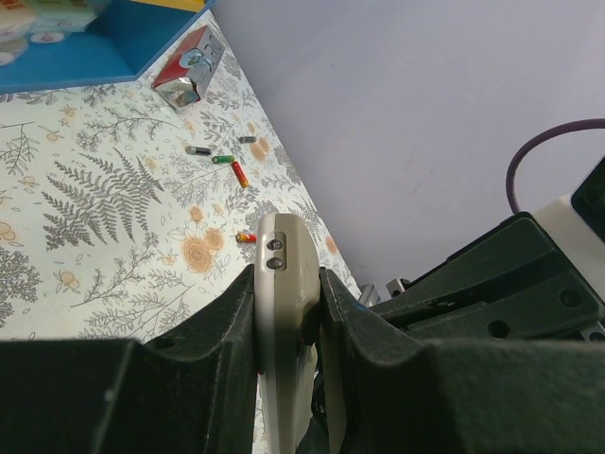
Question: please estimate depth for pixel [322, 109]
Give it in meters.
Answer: 0.757

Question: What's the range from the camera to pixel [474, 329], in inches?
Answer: 6.5

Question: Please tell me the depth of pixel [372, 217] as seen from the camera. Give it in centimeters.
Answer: 78.0

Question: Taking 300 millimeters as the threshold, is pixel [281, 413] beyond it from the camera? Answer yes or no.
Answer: No

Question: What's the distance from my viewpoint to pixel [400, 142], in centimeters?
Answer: 71.7

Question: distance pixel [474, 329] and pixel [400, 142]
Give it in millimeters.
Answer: 605

